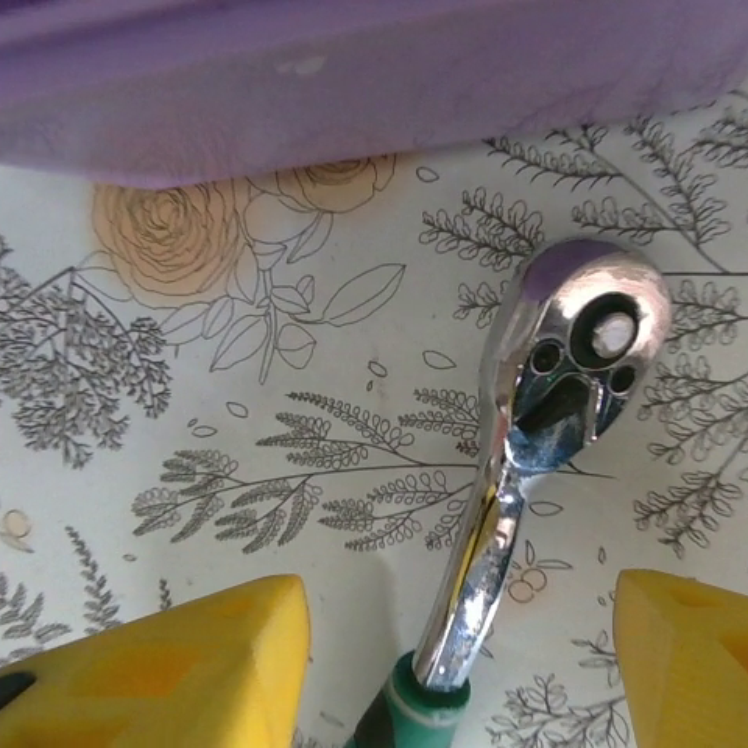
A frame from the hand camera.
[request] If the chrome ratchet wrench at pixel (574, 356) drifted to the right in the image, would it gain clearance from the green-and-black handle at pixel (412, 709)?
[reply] Yes.
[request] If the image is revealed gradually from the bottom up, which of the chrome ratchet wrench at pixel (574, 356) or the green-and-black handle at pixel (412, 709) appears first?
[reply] The green-and-black handle.
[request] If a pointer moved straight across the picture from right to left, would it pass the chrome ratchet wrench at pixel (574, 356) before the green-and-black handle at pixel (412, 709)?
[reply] Yes.
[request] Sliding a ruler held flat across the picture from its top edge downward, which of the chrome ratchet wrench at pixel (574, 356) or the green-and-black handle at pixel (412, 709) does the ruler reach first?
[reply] The chrome ratchet wrench.
